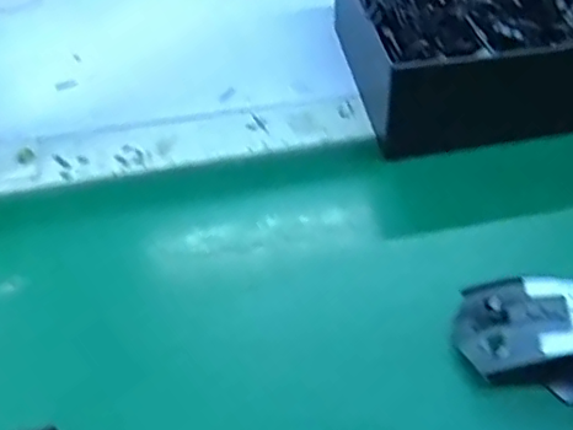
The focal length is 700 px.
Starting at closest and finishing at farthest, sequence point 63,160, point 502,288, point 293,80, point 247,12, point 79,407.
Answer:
point 502,288
point 79,407
point 63,160
point 293,80
point 247,12

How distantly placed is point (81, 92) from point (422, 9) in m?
0.281

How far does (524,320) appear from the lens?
0.386 meters

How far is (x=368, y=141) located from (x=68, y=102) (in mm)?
240

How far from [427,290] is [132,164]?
233 millimetres

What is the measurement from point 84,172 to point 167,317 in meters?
0.121

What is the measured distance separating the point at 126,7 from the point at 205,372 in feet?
1.157

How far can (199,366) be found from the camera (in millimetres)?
500

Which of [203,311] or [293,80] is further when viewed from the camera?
[293,80]

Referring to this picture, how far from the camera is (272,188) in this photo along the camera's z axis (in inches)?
20.16

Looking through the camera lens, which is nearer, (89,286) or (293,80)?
(89,286)

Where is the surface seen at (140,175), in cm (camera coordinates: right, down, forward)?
(-10.4, -3.0, 52.2)

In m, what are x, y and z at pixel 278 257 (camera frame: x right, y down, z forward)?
(-0.005, 0.030, 0.506)

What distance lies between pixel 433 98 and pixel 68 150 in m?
0.271

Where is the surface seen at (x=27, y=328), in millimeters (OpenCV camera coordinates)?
(-165, 73, 483)

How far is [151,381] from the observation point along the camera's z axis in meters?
0.493

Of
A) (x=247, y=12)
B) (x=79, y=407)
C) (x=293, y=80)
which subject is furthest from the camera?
(x=247, y=12)

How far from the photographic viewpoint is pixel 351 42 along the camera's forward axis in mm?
602

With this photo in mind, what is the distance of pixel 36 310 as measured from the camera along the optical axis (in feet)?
1.599

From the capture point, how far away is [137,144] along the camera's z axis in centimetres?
53.9

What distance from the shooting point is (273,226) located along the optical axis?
1.656 ft

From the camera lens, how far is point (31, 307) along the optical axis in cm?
48.7

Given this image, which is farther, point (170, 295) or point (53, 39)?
point (53, 39)
